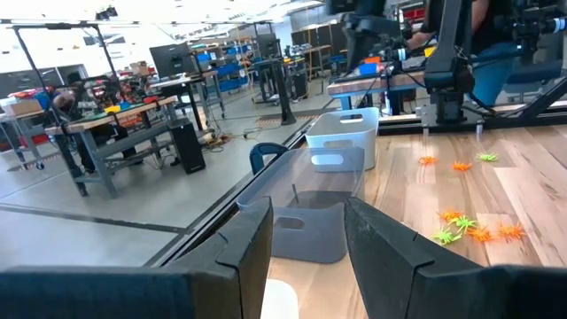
Q: What's the depth of the spot at pixel 136,246 in this frame? I need it in centimetres. Roughly is fine. Don't use digits.
A: Two hundred thirteen centimetres.
Q: How far is the spot at pixel 311,99 from me, looking through this camera? I need it in centimetres. Roughly is fine. Don't use digits.
A: Five hundred fifty-nine centimetres.
Q: Depth to the spot at pixel 247,62, please. I need it in centimetres. Roughly is fine. Don't use digits.
A: Five hundred fifteen centimetres.
Q: Give me the depth of the spot at pixel 168,245. I need it in centimetres. Roughly is fine. Don't use digits.
A: Two hundred six centimetres.
Q: Looking at this photo, what's the depth of the spot at pixel 282,65? I need it in centimetres. Roughly is fine. Don't use digits.
A: Four hundred sixty-five centimetres.
Q: Give me the depth of the spot at pixel 462,111. I need it in centimetres. Roughly is fine. Don't use digits.
A: Sixty-six centimetres.
Q: How far does the camera sit from the spot at pixel 132,220? I need it in centimetres. Roughly is fine. Don't use digits.
A: Two hundred fifty-six centimetres.
